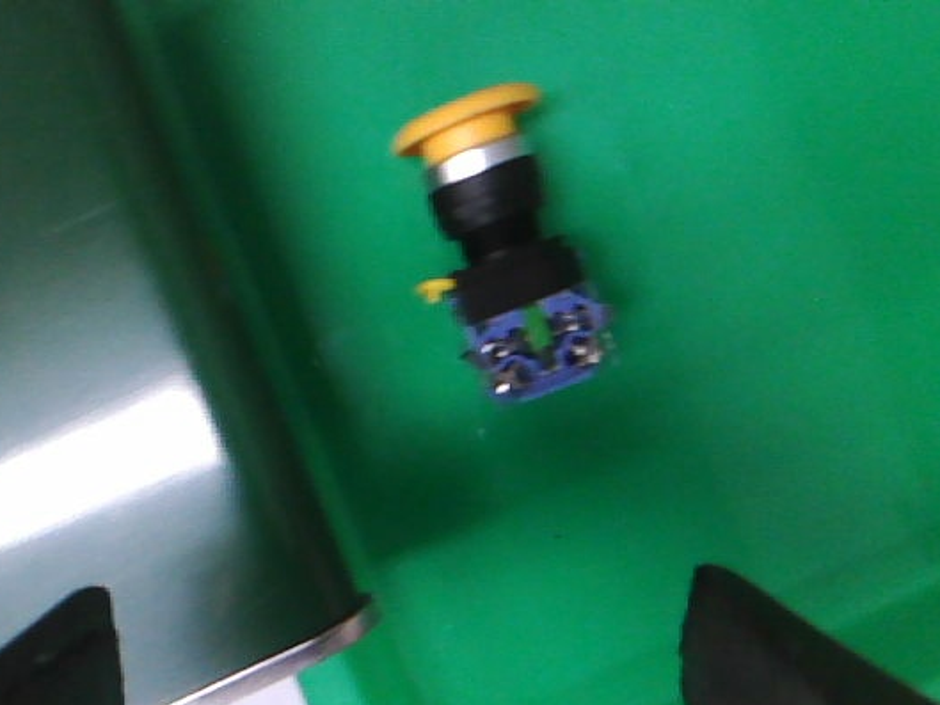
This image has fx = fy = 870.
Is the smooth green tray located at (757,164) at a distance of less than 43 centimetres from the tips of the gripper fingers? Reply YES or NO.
YES

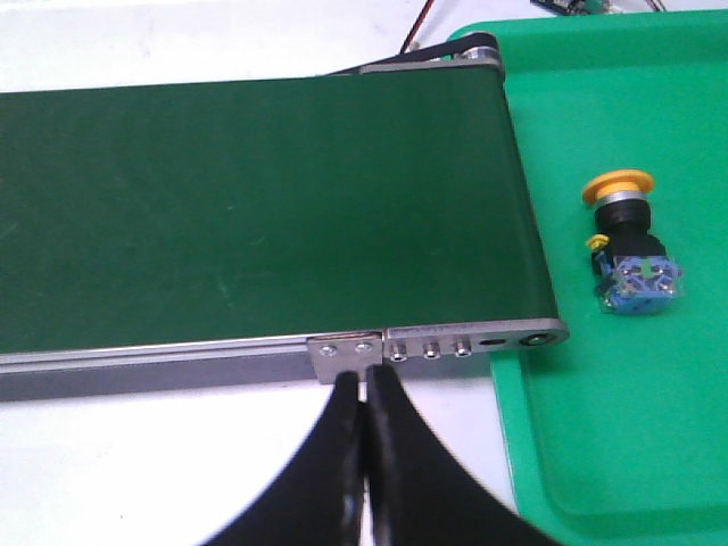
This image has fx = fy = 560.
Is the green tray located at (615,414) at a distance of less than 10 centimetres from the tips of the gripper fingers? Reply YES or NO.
NO

